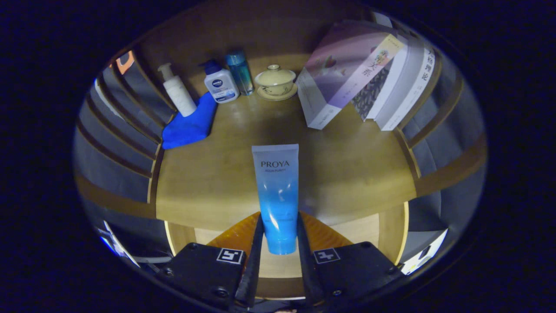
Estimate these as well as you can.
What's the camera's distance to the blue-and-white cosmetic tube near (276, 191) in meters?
Looks like 0.110 metres.

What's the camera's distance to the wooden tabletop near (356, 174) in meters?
Looks like 0.201 metres.

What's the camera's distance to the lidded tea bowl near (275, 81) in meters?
Looks like 0.229 metres.

